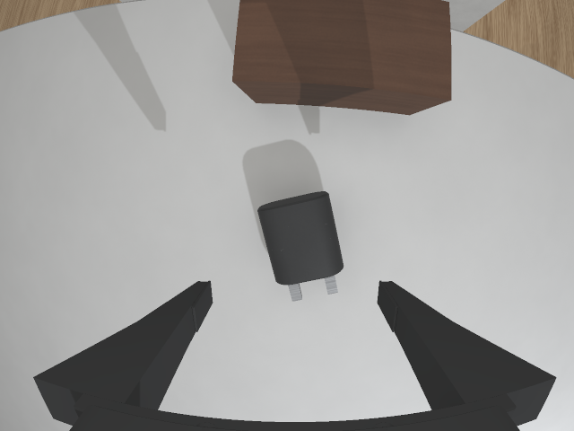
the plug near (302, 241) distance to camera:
17 cm
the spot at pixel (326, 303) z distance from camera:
20 cm
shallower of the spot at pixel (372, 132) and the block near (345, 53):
the block near (345, 53)
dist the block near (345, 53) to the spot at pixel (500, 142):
13 cm
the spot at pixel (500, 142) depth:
17 cm
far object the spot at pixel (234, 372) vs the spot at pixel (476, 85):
the spot at pixel (234, 372)
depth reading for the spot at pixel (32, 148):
20 cm
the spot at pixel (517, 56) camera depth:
16 cm
